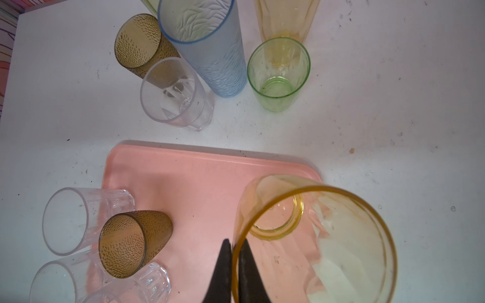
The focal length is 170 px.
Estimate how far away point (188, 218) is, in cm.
28.3
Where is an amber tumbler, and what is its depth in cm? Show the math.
Position in the image: (150, 234)
Edge pixels: (116, 215), (150, 260)
Size in pixels = √((150 − 116)² + (260 − 215)²) = 56 px
Actual size ≈ 7.2 cm
Depth = focal length × actual size ÷ size in pixels = 170 × 7.2 ÷ 56 = 21.9 cm
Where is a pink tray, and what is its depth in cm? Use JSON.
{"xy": [191, 185], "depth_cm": 28.9}
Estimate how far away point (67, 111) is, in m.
0.38
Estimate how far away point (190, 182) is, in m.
0.29
